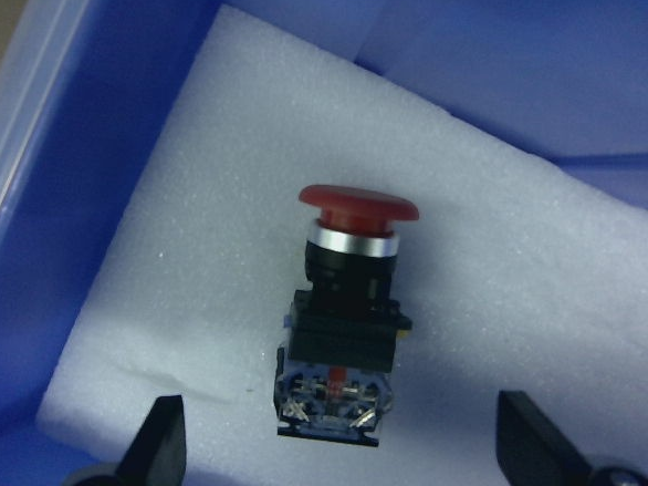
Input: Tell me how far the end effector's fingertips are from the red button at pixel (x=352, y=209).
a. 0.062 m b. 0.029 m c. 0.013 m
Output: a
